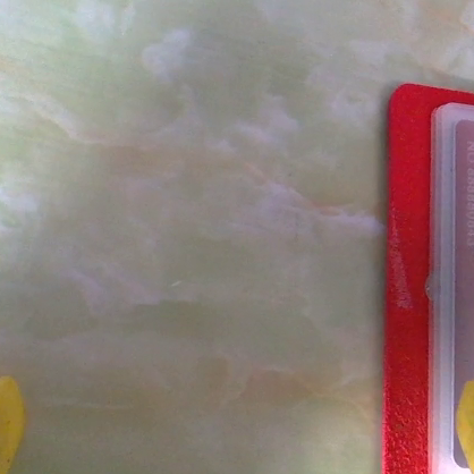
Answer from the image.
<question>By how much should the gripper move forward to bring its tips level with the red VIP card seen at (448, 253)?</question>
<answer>about 34 millimetres</answer>
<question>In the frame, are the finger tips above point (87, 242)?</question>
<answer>no</answer>
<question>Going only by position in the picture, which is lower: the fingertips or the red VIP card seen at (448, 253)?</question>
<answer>the fingertips</answer>
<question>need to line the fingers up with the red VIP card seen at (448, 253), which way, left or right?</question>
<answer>right</answer>
